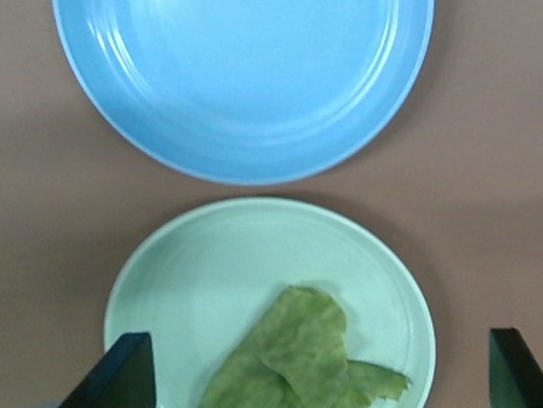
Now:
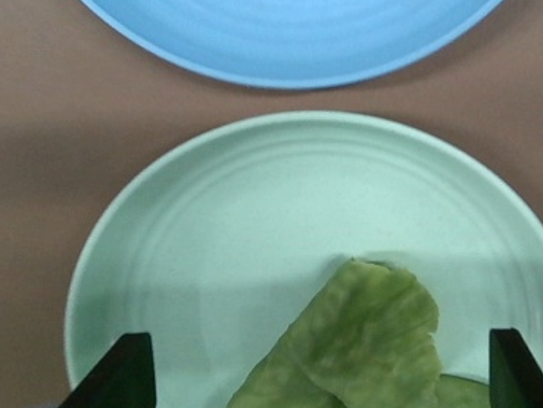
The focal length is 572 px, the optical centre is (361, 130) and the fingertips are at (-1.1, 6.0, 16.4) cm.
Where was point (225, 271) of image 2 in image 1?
[208, 293]
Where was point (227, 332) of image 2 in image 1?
[209, 332]
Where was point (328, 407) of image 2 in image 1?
[276, 381]
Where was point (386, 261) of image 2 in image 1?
[312, 287]
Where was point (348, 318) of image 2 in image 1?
[287, 324]
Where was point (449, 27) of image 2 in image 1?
[347, 147]
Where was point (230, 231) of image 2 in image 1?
[210, 268]
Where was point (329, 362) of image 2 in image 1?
[275, 352]
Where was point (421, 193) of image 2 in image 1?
[336, 244]
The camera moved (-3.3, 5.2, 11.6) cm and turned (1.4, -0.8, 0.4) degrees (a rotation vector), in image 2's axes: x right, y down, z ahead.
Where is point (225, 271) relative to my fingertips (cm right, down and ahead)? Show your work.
Match in image 1: (208, 293)
Lens distortion: small
With the camera's turn undone = (208, 293) rotated by (-1.4, 0.8, -0.4) degrees = (217, 309)
Parallax in y = 309 - 271 = 38 px
Pixels from centre = 309 - 130 = 179 px
Depth = (focal length · move down - pixels from centre · move ahead) / parallax = (572 · 5.2 - 179 · 11.6) / 38 = (2974.4 - 2076.4) / 38 = 898 / 38 = 23.6 cm
Right of the camera = (x - centre x) · depth / focal length = (225 - 361) · 23.6 / 572 = -5.6 cm
Down from the camera = (y - centre y) · depth / focal length = (271 - 130) · 23.6 / 572 = 5.8 cm
Offset = (right, down, depth) - fingertips = (-5.6, 5.8, 23.6) - (-1.1, 6.0, 16.4) = (-4.5, -0.2, 7.2) cm
Would closing now pinch that exact spot? no
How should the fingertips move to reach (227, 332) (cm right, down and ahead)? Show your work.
Match in image 1: (209, 332)
Lens distortion: small, but the point shifts too little to triangulate reliably
Depth ≈ 23.7 cm
Right of the camera = (x - centre x) · depth / focal length = (227 - 361) · 23.7 / 572 = -5.6 cm
Down from the camera = (y - centre y) · depth / focal length = (332 - 130) · 23.7 / 572 = 8.4 cm
Offset = (right, down, depth) - fingertips = (-5.6, 8.4, 23.7) - (-1.1, 6.0, 16.4) = (-4.5, 2.4, 7.3) cm
Would closing now pinch that exact spot? no
